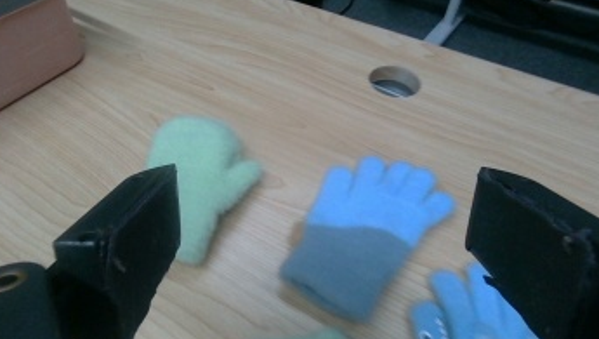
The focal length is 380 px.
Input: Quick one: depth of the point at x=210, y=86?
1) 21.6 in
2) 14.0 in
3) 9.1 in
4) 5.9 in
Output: 2)
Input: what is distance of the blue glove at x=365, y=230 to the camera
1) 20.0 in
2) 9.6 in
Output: 2)
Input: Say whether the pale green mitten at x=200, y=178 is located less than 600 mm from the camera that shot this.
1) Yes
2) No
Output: 1)
